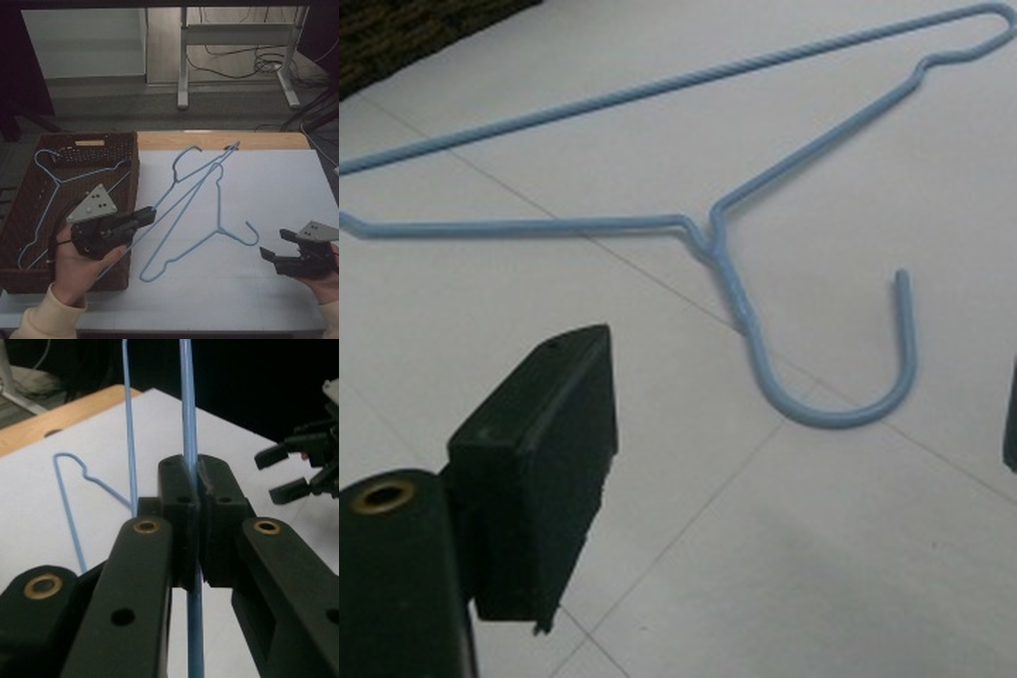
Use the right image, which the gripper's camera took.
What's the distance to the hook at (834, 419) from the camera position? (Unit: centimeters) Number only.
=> 17.1
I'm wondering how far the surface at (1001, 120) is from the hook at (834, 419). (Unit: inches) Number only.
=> 6.6
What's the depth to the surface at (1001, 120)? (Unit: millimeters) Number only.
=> 246
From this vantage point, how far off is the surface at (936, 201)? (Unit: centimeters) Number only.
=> 22.1
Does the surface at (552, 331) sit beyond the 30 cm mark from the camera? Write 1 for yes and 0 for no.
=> 0
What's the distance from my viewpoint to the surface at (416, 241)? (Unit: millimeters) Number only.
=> 250
